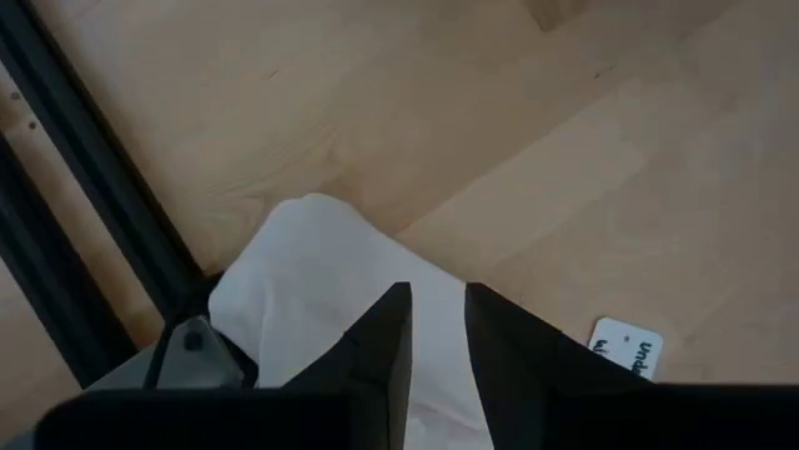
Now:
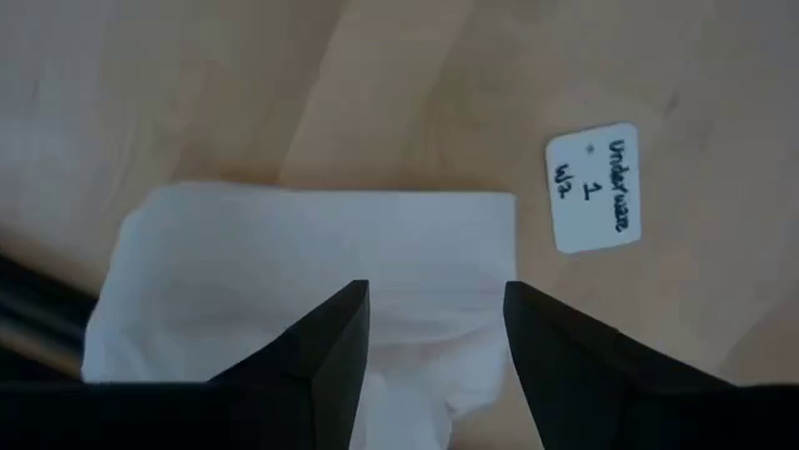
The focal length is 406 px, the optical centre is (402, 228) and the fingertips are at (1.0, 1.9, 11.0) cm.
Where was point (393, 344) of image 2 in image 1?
[434, 408]
